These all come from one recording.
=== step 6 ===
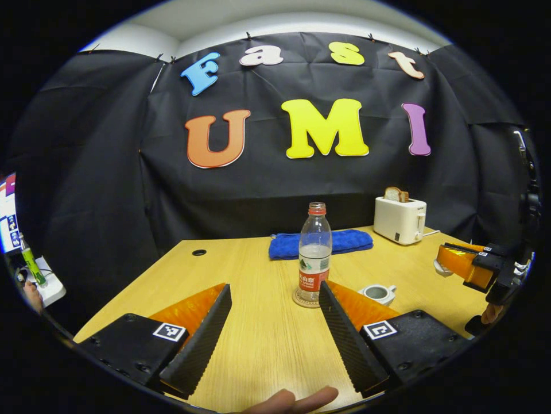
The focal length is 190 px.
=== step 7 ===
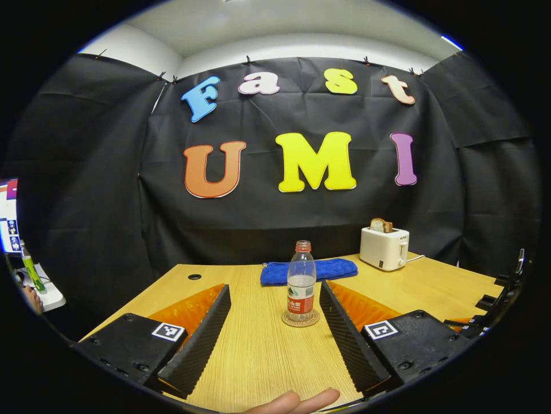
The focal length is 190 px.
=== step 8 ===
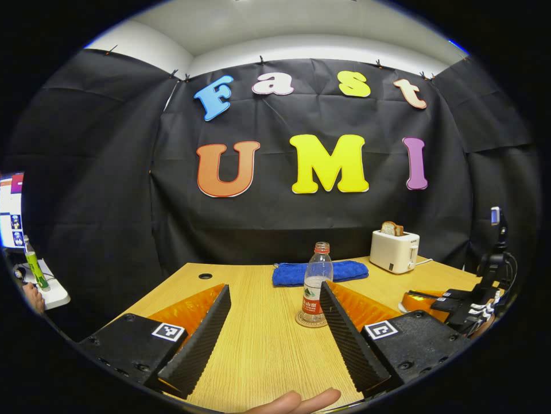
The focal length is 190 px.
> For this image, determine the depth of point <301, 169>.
Around 0.726 metres.
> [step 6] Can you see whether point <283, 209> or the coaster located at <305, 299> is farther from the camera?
That would be point <283, 209>.
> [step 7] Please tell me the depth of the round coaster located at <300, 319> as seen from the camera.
The camera is 0.313 metres from the round coaster located at <300, 319>.
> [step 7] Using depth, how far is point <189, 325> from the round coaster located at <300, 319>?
roughly 0.319 metres
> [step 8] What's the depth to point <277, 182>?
Looks like 0.731 metres.
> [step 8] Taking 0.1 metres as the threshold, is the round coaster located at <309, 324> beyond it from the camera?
yes
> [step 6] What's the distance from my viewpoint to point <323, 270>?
It's about 0.293 metres away.
